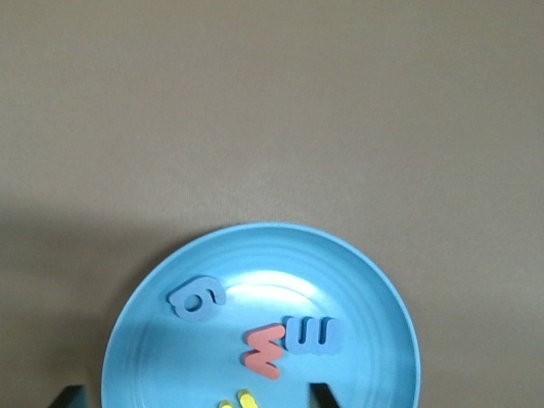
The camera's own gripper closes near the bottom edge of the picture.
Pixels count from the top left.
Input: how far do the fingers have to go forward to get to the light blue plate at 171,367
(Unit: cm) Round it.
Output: roughly 8 centimeters
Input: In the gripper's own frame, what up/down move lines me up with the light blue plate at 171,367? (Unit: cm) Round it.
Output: 3 centimeters down
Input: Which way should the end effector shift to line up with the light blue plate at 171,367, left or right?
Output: left
